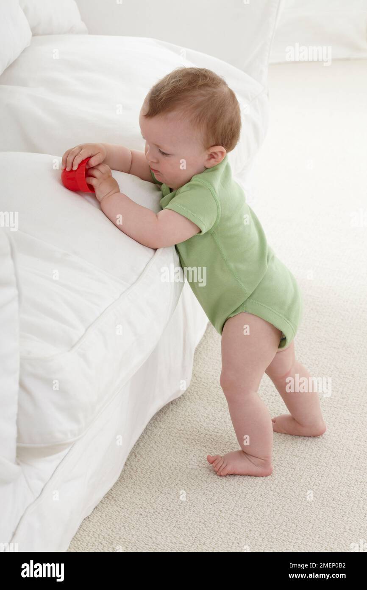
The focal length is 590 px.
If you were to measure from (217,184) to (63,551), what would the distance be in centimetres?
66

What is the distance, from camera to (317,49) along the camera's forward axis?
3.69 metres

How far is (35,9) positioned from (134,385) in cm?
95

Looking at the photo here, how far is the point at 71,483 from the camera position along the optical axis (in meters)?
0.92

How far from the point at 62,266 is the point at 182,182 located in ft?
0.98

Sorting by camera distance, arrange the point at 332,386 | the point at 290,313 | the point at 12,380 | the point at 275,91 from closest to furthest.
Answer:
1. the point at 12,380
2. the point at 290,313
3. the point at 332,386
4. the point at 275,91

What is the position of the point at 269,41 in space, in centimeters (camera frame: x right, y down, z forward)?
(24, -72, 167)

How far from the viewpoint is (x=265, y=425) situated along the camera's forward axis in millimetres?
1140

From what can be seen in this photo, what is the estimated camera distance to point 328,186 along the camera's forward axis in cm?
234

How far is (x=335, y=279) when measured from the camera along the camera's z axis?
180 cm

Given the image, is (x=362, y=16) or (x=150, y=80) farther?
(x=362, y=16)

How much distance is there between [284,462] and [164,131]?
700mm

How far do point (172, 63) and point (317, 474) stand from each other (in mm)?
972

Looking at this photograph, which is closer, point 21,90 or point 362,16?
point 21,90

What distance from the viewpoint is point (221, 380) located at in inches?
44.9

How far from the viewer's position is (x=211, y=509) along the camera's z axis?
3.63 feet

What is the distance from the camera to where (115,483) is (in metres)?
1.16

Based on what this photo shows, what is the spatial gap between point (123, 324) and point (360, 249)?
4.17 ft

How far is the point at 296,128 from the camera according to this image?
2.89 metres

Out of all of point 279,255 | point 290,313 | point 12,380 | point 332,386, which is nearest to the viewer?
point 12,380

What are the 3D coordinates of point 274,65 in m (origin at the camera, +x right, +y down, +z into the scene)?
(0.57, -1.43, 3.67)

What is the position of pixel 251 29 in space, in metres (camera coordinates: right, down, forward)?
(0.19, -0.74, 1.65)

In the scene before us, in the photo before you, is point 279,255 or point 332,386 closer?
point 332,386
